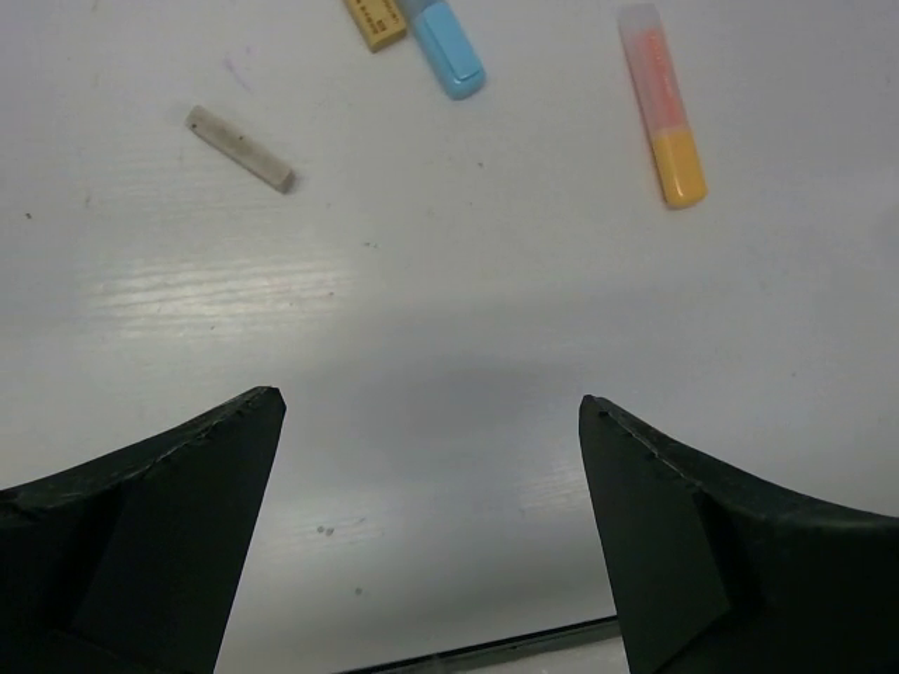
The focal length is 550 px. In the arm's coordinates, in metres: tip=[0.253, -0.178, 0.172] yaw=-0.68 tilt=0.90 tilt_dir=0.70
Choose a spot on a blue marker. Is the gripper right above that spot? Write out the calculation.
Blue marker: at (438, 31)
Where the gripper would land: (373, 370)
Error right in the picture ≈ 0.031 m
Error up in the picture ≈ 0.179 m
Picture right, in the arm's axes = (cos(yaw), sin(yaw)) = (cos(-0.68), sin(-0.68)) = (0.778, -0.629)
Picture up, in the arm's axes = (-sin(yaw), cos(yaw)) = (0.629, 0.778)
Move = error right × picture right + error up × picture up = 0.031 × (0.778, -0.629) + 0.179 × (0.629, 0.778) = (0.137, 0.120) m
Goal = tip + move = (0.253, -0.178) + (0.137, 0.120) = (0.390, -0.058) m
Distance to move = √(0.137² + 0.120²) = 0.182 m
Lined up (within 0.02 m)? 0.182 ≥ 0.02, so no
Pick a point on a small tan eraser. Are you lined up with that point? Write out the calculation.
Small tan eraser: at (211, 127)
Where the gripper would land: (373, 370)
Error right in the picture ≈ -0.084 m
Error up in the picture ≈ 0.124 m
Picture right, in the arm's axes = (cos(yaw), sin(yaw)) = (cos(-0.68), sin(-0.68)) = (0.778, -0.629)
Picture up, in the arm's axes = (-sin(yaw), cos(yaw)) = (0.629, 0.778)
Move = error right × picture right + error up × picture up = -0.084 × (0.778, -0.629) + 0.124 × (0.629, 0.778) = (0.013, 0.149) m
Goal = tip + move = (0.253, -0.178) + (0.013, 0.149) = (0.266, -0.029) m
Distance to move = √(0.013² + 0.149²) = 0.150 m
Lined up (within 0.02 m)? 0.150 ≥ 0.02, so no
